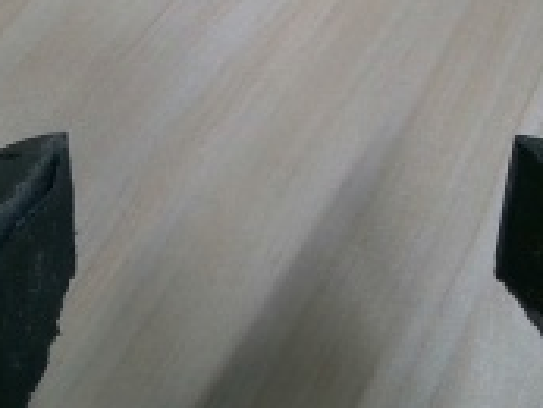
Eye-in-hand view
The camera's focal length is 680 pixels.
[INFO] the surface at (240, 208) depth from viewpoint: 135 mm.
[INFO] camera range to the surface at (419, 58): 153 mm.
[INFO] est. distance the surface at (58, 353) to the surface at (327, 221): 56 mm.
